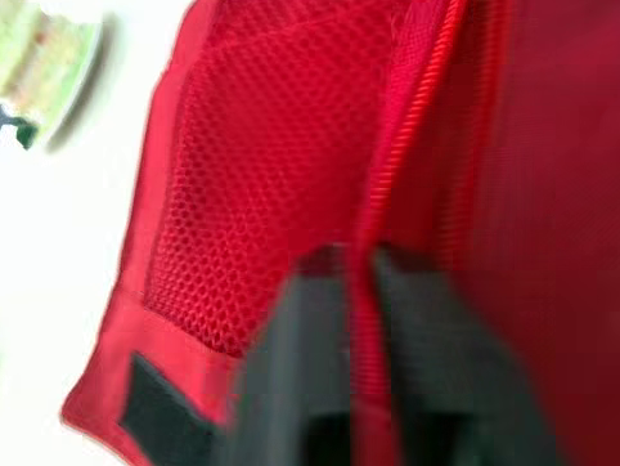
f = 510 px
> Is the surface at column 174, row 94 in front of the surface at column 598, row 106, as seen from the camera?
No.
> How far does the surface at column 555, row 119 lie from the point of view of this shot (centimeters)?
11.4 centimetres.
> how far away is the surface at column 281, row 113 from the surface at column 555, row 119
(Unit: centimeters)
Roughly 7.1 centimetres.
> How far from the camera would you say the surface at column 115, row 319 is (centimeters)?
About 16.8 centimetres from the camera.
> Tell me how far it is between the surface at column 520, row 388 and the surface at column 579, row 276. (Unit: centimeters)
Somewhere around 5.1 centimetres.
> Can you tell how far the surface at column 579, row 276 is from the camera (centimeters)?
10.7 centimetres from the camera.
